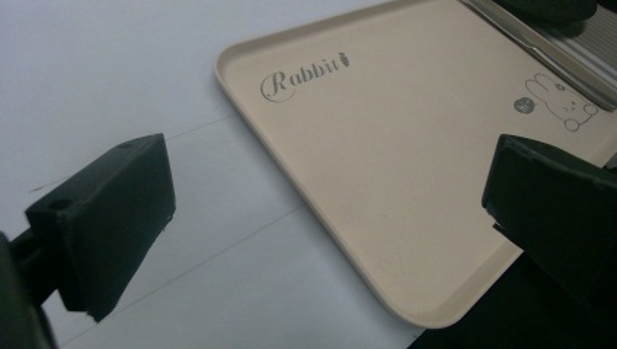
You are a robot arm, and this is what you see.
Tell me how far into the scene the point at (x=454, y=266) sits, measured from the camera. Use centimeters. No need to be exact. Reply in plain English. The point at (x=454, y=266) appears at a camera distance of 21 cm.
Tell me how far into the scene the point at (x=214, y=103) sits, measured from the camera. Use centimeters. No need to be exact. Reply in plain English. The point at (x=214, y=103) appears at a camera distance of 24 cm.
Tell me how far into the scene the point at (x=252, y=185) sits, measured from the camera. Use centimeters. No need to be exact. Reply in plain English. The point at (x=252, y=185) appears at a camera distance of 21 cm.
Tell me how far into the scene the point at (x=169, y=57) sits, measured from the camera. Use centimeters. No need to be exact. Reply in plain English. The point at (x=169, y=57) appears at a camera distance of 26 cm.
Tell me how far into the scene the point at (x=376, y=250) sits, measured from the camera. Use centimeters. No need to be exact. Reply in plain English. The point at (x=376, y=250) appears at a camera distance of 20 cm.
